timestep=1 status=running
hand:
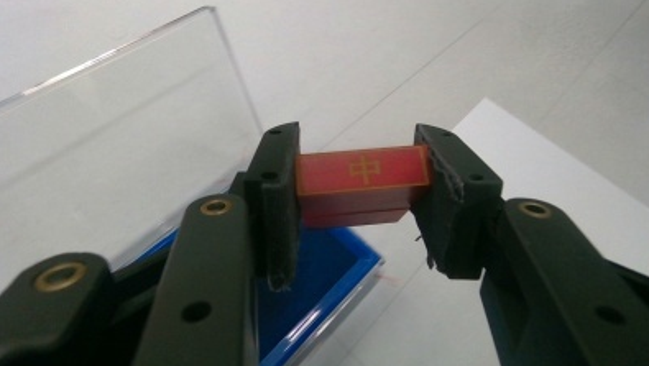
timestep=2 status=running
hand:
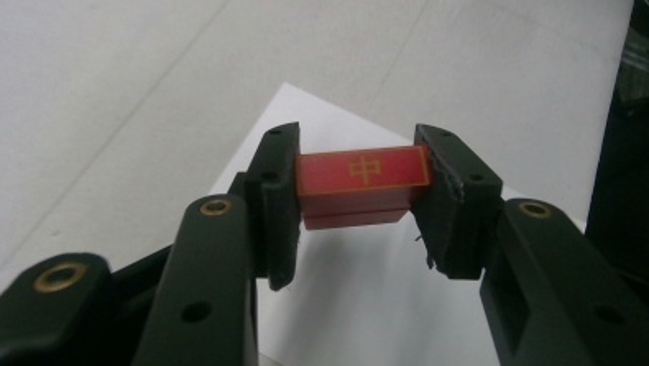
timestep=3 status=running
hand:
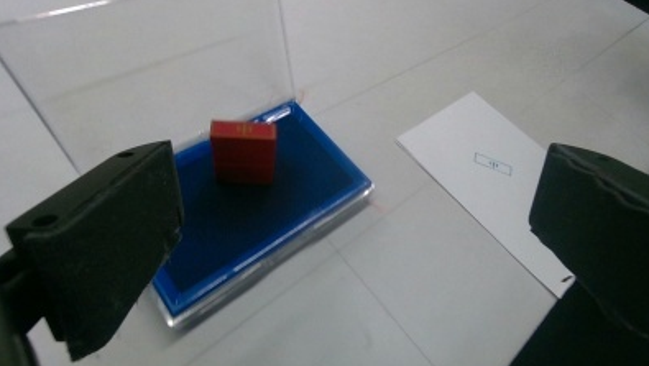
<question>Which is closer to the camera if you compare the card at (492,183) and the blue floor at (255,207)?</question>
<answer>the blue floor</answer>
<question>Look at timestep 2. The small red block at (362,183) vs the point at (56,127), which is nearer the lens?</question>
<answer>the small red block at (362,183)</answer>
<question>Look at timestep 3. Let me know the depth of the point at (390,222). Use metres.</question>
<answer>around 0.229 metres</answer>
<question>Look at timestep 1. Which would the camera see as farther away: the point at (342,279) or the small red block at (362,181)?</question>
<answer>the point at (342,279)</answer>
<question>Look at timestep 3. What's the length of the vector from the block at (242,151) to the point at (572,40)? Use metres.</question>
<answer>around 0.413 metres</answer>
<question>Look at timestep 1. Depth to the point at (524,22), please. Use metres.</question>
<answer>around 0.313 metres</answer>
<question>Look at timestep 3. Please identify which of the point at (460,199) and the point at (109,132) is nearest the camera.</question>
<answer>the point at (109,132)</answer>
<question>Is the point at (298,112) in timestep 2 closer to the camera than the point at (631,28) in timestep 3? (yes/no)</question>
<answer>yes</answer>
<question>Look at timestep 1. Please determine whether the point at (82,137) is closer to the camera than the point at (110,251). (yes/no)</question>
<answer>no</answer>
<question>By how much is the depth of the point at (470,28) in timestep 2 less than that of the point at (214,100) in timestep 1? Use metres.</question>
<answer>0.050 metres</answer>
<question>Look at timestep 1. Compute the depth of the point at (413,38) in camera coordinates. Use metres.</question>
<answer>around 0.289 metres</answer>
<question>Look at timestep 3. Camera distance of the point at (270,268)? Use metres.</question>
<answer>around 0.200 metres</answer>
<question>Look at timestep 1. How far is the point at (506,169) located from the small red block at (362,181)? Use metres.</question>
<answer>around 0.191 metres</answer>
